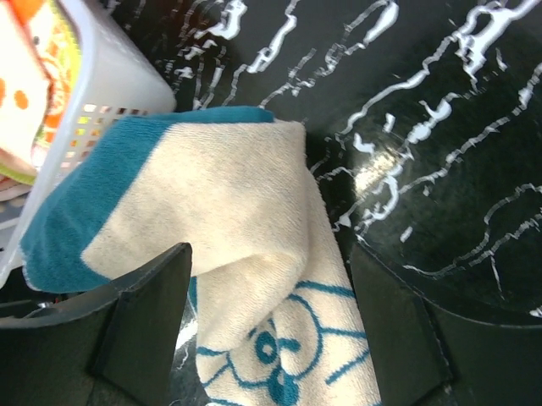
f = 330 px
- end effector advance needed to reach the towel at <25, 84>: 7.6 inches
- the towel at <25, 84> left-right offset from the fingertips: 8.7 inches left
